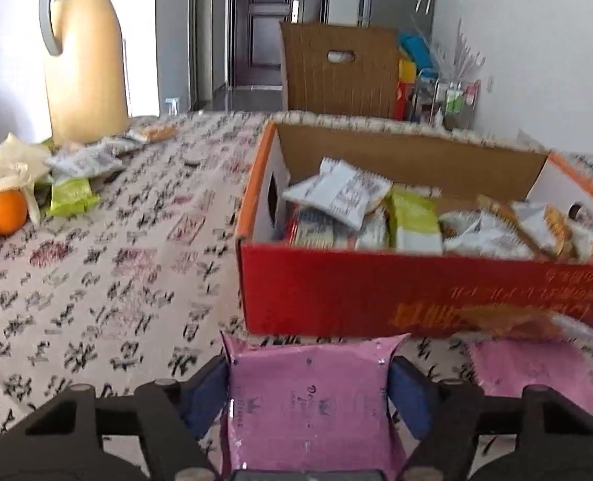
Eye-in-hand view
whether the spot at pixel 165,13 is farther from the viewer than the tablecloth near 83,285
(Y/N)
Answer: Y
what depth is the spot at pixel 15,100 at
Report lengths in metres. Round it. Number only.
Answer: 2.44
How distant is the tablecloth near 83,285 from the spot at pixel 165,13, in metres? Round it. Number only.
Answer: 2.84
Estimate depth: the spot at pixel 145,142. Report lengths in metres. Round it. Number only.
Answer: 0.53
